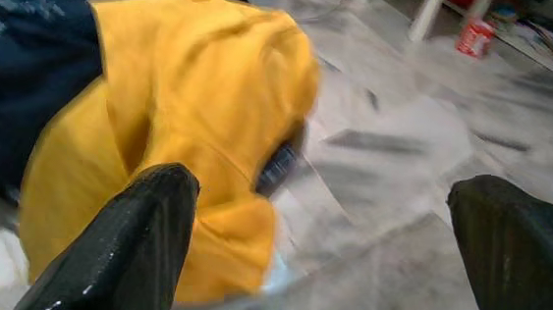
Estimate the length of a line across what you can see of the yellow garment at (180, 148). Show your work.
True span ≈ 13.8 cm
Endpoints: (58, 115), (260, 170)
Span in pixels = √((260 - 58)² + (170 - 115)²) = 209 px
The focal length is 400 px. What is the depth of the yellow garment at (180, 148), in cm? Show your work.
Distance = focal length · true span / span in pixels = 400 · 13.8 / 209 = 26.4 cm
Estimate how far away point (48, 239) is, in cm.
25.2
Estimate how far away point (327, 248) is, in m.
1.023
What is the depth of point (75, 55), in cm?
27.1
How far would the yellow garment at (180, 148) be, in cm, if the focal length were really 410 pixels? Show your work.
Distance = focal length · true span / span in pixels = 410 · 13.8 / 209 = 27.1 cm
